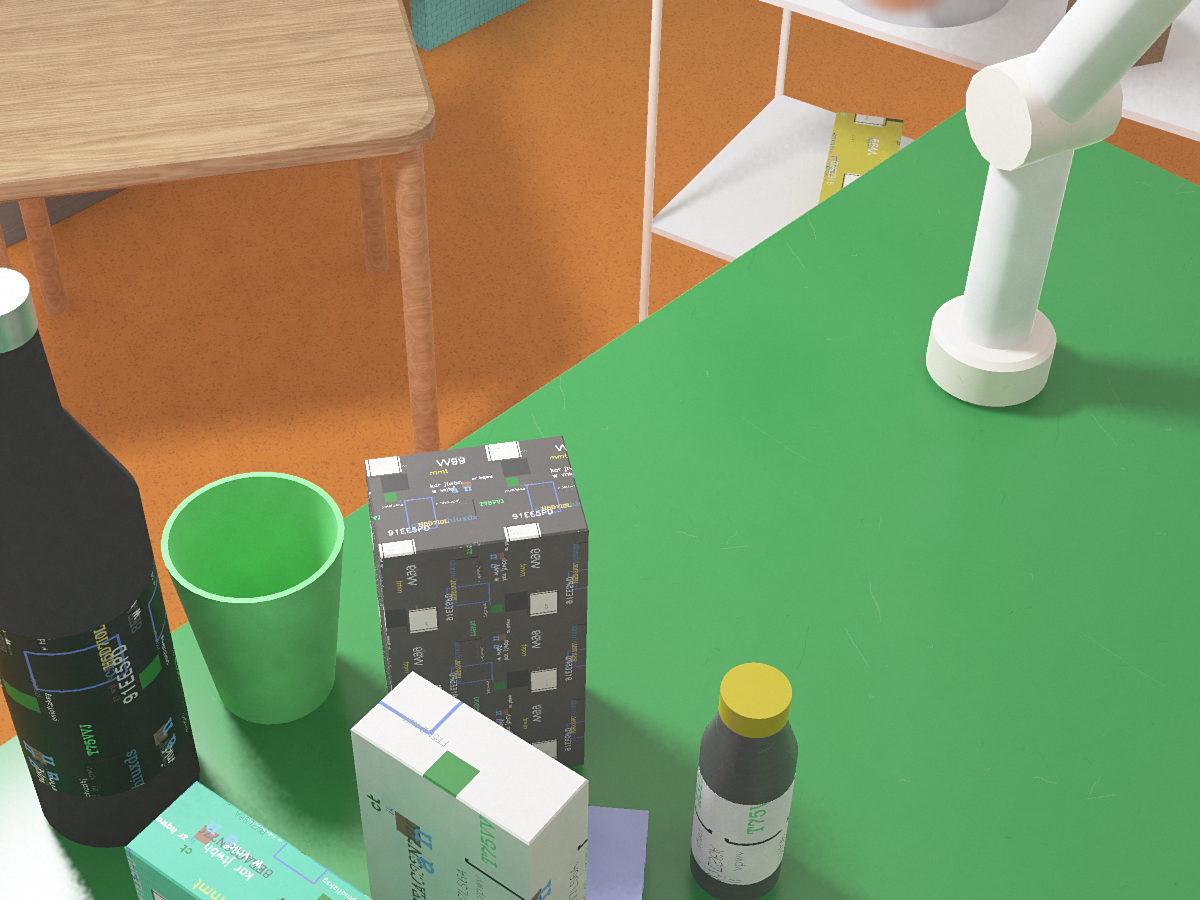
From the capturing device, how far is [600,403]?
1.086m

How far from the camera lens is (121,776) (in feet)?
2.703

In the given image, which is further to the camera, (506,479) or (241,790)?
(241,790)

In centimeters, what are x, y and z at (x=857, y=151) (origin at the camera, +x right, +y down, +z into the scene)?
(25.4, -29.4, 180.9)

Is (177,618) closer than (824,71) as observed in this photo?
Yes

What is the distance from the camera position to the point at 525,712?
0.858 m

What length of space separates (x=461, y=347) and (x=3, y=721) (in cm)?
68.0

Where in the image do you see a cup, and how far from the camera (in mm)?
(254, 558), 917 mm

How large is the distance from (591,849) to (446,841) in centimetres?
12.4

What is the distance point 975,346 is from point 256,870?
58.7cm

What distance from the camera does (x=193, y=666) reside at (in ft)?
3.072

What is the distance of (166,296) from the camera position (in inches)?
86.03

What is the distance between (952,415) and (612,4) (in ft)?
5.703

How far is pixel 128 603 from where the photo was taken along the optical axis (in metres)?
0.765

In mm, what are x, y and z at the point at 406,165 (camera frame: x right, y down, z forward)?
(-176, -259, 1669)

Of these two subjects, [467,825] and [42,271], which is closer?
[467,825]

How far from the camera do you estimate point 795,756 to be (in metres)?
0.789

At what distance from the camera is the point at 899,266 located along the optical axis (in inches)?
46.73
